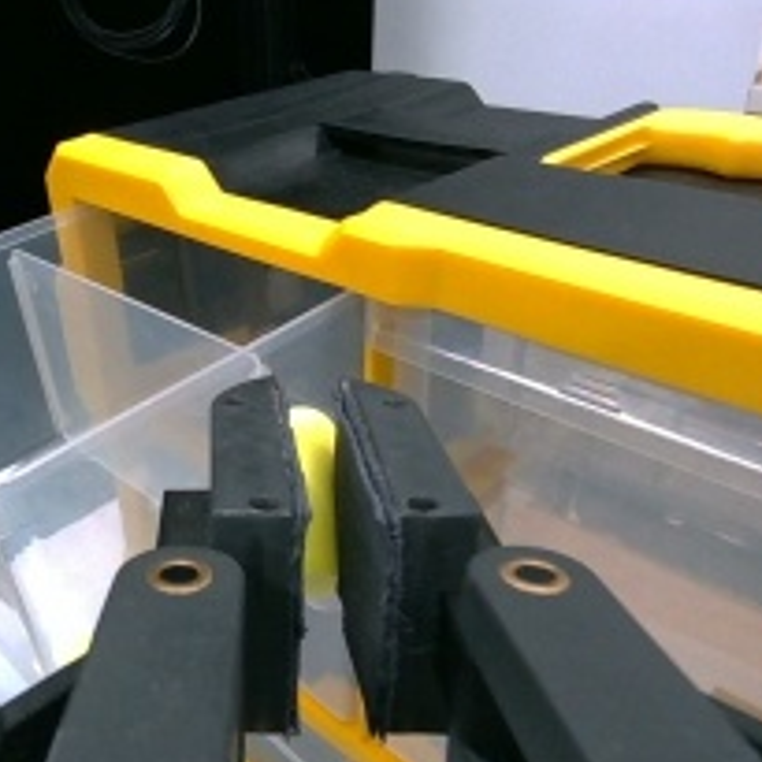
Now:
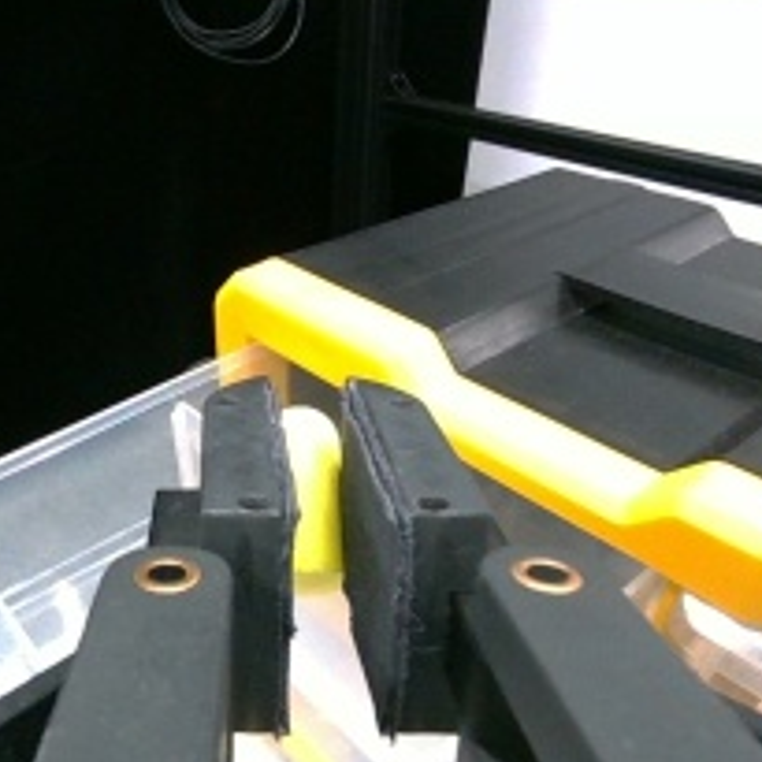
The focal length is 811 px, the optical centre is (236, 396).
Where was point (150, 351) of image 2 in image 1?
hidden
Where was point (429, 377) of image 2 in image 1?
[197, 194]
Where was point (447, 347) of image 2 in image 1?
[216, 174]
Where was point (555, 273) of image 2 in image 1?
[316, 123]
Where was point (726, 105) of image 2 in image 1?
[599, 76]
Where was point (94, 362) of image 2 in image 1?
hidden
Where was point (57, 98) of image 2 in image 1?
out of view
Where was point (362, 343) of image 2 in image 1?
[148, 173]
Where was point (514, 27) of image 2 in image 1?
[405, 16]
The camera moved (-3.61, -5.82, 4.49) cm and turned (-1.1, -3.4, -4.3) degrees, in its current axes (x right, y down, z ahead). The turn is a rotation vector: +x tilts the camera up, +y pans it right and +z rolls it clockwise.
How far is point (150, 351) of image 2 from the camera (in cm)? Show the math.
Match in image 1: hidden, so can't triangulate
Depth by eye ≈ 159.9 cm
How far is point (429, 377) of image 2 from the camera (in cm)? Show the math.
Match in image 1: (197, 194)
Lens distortion: small
Corrected for the turn = (197, 194) rotated by (1.1, 3.4, 4.3) degrees = (261, 177)
Parallax in y = 177 - 377 = -200 px
Pixels from centre = 177 - 396 = -219 px
Depth = (focal length × move down - pixels from centre × move ahead) / parallax = (811 × (-5.82) - (-219) × 4.49) / (-200) = (-4720.02 - (-983.31)) / (-200) = -3736.71 / (-200) = 18.7 cm
